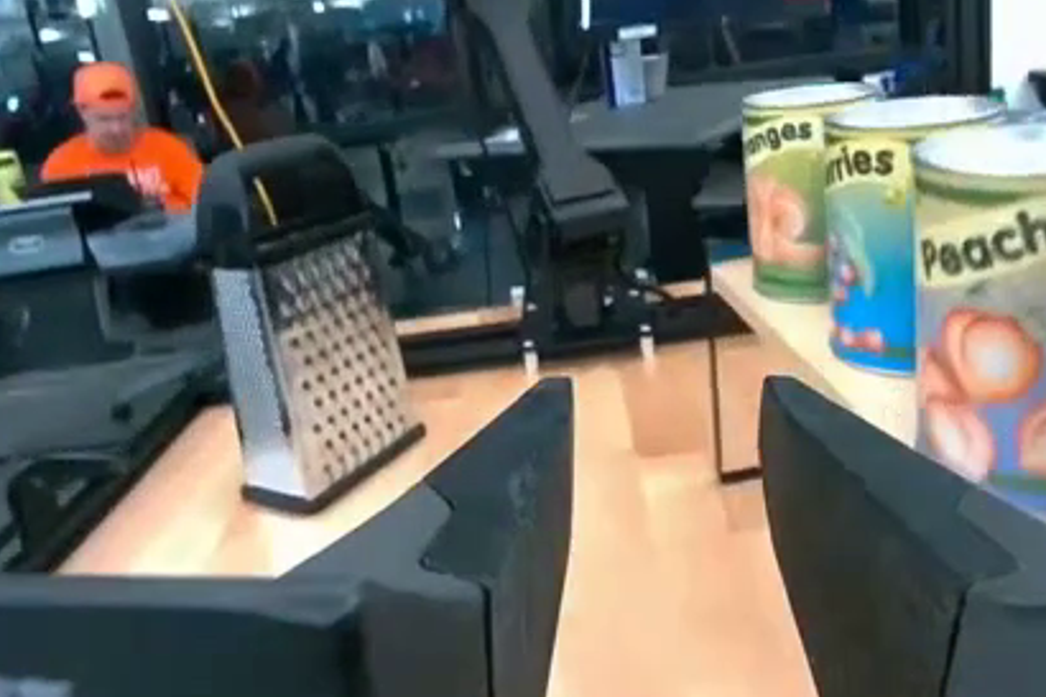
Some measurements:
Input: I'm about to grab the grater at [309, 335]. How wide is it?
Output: My estimate is 11.5 cm.
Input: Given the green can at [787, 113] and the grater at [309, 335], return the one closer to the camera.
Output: The green can, by the look of it.
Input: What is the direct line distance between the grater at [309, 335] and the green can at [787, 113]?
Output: My estimate is 35.3 cm.
